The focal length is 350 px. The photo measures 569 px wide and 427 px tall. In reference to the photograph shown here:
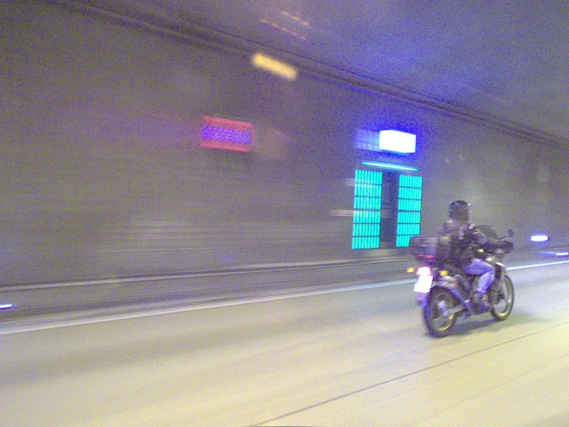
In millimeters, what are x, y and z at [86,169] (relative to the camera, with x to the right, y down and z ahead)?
(-3521, -745, 6261)

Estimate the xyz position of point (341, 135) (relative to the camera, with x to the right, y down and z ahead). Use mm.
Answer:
(1513, -2000, 9296)

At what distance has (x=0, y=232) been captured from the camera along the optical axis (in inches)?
224

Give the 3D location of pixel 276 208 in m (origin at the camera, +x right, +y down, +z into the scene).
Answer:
(-0.20, -0.10, 8.34)

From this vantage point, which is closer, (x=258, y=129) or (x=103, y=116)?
(x=103, y=116)

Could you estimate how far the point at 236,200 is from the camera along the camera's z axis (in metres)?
7.76

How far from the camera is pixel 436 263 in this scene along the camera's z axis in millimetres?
4165

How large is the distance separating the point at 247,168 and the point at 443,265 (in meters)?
4.92

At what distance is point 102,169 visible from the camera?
637cm

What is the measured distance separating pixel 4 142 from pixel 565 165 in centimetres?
2183

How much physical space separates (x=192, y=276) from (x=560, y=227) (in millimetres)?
18626

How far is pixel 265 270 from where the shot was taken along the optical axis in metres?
7.97

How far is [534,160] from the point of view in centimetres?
1533

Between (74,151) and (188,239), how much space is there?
8.37 ft

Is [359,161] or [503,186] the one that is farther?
[503,186]

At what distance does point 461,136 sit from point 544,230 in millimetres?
8110

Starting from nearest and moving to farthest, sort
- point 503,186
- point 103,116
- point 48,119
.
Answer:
point 48,119 → point 103,116 → point 503,186

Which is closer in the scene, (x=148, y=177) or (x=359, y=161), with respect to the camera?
(x=148, y=177)

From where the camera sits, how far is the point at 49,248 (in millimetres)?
6003

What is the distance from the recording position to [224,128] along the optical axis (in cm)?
747

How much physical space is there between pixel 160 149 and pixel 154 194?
86 cm

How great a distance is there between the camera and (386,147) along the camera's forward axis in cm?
1034

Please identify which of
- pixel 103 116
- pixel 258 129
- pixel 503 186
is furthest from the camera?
pixel 503 186
